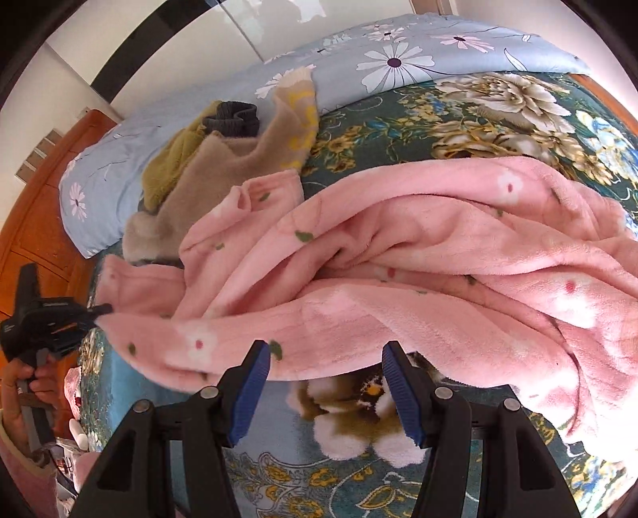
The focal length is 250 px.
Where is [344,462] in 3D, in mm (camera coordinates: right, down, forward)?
(23, 174, 176)

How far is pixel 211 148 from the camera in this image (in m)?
0.315

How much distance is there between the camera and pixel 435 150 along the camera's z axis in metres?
0.271

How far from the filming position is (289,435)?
0.205 m

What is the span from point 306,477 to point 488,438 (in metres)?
0.202

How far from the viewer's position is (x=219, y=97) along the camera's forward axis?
61.1cm

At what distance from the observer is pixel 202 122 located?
0.376 metres

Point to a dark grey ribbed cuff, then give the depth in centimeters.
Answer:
[231, 116], 36.9 centimeters

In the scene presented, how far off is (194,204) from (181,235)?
0.050 m

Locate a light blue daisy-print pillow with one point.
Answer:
(104, 171)

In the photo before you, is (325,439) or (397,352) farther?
(325,439)

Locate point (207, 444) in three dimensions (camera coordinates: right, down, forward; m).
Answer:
(-0.030, 0.046, 0.049)

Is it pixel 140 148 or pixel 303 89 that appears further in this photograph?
pixel 140 148

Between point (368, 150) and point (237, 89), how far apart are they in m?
0.564

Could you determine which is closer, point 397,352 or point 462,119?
point 397,352

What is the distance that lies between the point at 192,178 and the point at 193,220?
0.211 ft

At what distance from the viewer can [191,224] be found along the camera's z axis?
1.030 feet

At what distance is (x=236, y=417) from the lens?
0.215 feet

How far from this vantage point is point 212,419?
0.063 metres
